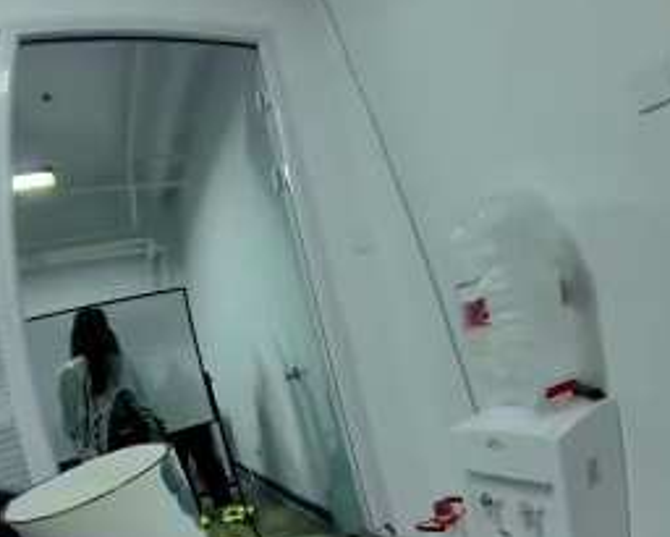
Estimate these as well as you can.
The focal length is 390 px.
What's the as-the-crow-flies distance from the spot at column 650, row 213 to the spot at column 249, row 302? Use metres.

2.349

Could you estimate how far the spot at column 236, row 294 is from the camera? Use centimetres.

285.0

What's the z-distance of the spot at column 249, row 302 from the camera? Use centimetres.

265.7

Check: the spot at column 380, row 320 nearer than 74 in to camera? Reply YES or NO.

YES

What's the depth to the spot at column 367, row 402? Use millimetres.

1284

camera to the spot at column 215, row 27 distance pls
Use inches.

56.7

